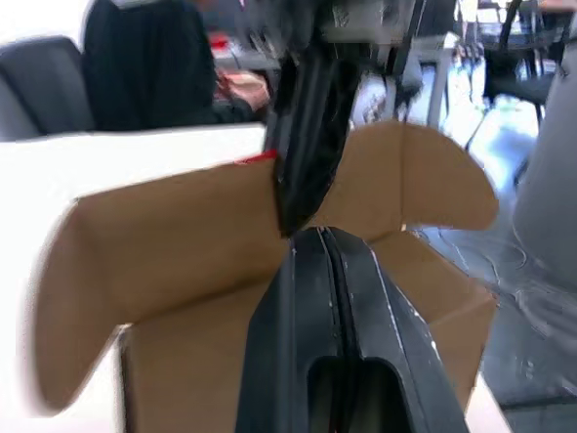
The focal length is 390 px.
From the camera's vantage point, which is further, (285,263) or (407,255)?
(407,255)

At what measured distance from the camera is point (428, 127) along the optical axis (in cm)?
18.4

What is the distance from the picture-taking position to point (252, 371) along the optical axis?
0.059 metres

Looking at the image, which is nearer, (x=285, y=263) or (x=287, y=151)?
(x=285, y=263)

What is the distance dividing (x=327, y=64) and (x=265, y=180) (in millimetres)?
53

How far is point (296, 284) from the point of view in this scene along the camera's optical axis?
0.068m

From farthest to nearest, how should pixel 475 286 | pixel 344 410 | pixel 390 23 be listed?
pixel 475 286 > pixel 390 23 > pixel 344 410

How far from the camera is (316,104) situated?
0.462 ft

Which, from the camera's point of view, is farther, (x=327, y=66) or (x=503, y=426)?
(x=503, y=426)

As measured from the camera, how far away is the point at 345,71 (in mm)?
135

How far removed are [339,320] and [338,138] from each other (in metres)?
0.096

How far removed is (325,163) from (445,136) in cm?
7.0

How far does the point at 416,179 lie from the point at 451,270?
50 mm

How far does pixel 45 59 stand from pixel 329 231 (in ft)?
3.567

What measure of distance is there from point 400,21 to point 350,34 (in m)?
0.017

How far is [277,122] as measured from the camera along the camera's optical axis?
160mm

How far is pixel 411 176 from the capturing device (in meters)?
0.202

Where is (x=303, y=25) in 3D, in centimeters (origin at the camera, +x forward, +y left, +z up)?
(12.7, -0.5, 6.3)

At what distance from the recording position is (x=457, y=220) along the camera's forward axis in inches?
7.66

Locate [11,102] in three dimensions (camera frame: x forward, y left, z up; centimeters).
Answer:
(86.1, 61.9, 25.6)

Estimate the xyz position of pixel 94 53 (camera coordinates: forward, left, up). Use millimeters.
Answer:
(923, 466, 392)

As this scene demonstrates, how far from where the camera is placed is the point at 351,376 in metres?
0.060

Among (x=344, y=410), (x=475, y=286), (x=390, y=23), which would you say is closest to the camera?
(x=344, y=410)
